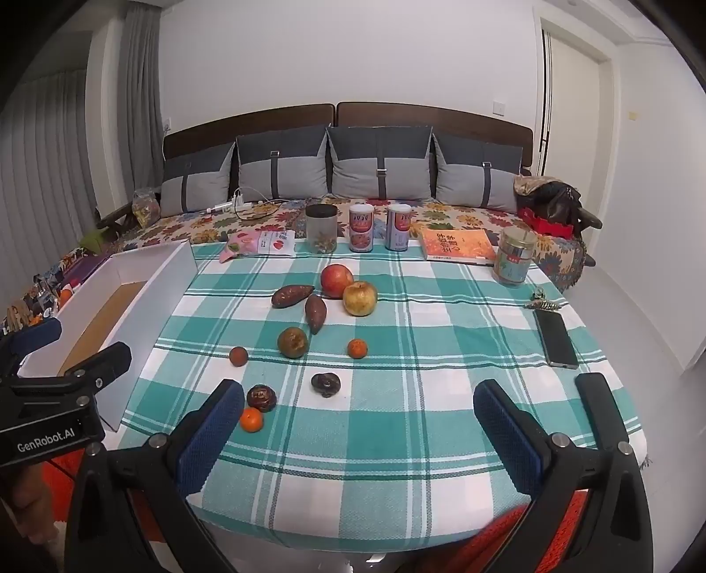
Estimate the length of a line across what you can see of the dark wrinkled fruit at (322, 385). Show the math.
Actual size: about 3.8 cm
Endpoints: (313, 387), (340, 382)
Size in the image = sqrt((340 - 313)^2 + (387 - 382)^2) = 27 px
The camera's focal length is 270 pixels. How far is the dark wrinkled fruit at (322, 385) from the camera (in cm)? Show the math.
Depth = focal length * actual size / size in the image = 270 * 3.8 / 27 = 38.0 cm
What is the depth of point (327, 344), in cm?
45.0
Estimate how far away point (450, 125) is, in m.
1.30
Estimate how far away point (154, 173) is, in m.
1.44
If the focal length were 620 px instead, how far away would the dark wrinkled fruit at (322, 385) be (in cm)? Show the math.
Depth = focal length * actual size / size in the image = 620 * 3.8 / 27 = 87.3 cm
